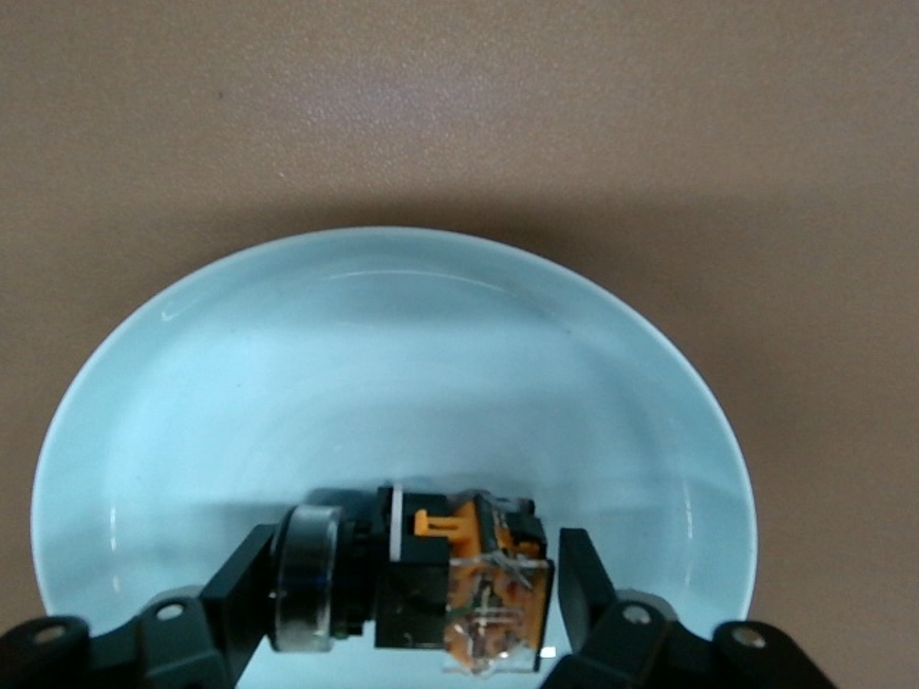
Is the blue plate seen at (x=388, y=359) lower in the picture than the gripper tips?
no
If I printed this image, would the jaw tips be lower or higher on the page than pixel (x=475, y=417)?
lower
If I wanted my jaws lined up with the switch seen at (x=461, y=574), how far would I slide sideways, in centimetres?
1.0 cm right
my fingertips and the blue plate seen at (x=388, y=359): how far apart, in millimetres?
about 61 mm
